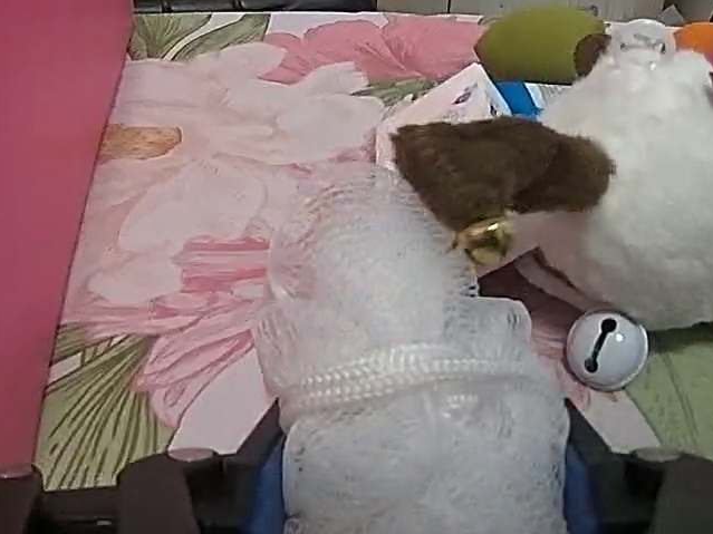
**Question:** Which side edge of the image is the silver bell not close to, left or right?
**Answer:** left

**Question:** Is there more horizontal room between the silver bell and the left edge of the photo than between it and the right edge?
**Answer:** yes

